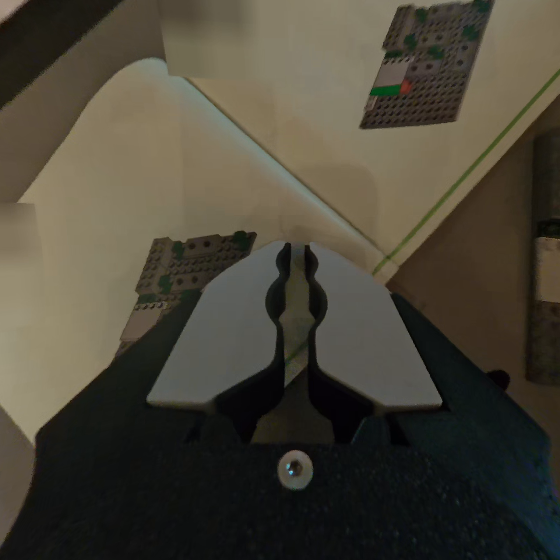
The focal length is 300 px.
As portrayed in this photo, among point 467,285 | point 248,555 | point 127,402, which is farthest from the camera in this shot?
point 467,285

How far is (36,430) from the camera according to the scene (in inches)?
6.50

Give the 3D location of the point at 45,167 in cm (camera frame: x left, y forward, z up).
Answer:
(13.5, 17.9, 6.6)

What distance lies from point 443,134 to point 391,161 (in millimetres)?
33

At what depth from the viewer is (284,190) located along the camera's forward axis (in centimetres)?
16.2

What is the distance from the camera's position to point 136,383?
0.230 feet

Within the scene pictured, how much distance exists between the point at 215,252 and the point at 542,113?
198 mm

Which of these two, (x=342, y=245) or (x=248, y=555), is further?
(x=342, y=245)

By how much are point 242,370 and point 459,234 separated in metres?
0.139

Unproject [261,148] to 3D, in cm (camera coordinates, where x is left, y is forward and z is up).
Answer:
(1.0, 16.6, 7.5)

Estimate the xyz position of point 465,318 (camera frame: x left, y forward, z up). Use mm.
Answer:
(-96, 147, -19)

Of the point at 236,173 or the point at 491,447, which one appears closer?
the point at 491,447

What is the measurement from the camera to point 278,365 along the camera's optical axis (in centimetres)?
7.3

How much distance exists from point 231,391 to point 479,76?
20.5 cm

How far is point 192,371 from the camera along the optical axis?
72 millimetres

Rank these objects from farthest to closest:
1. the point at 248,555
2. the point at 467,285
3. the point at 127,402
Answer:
1. the point at 467,285
2. the point at 127,402
3. the point at 248,555

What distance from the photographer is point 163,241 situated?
168mm

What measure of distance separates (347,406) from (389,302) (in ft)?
0.116

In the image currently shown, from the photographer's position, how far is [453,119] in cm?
15.3

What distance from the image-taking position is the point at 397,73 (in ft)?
0.522

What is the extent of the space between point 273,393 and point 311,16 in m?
0.208

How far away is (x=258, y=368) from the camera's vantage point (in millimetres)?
72

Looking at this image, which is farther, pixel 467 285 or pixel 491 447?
pixel 467 285
